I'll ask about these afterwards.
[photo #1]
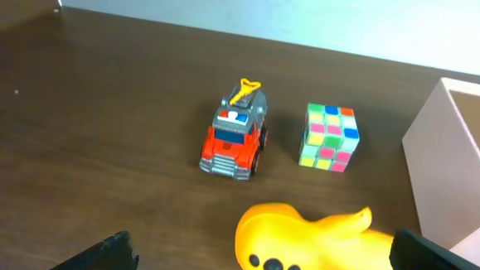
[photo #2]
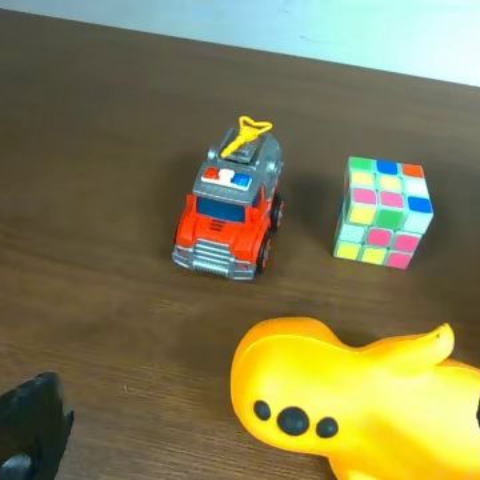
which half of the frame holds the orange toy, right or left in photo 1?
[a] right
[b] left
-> [a] right
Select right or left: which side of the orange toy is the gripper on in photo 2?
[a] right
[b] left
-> [b] left
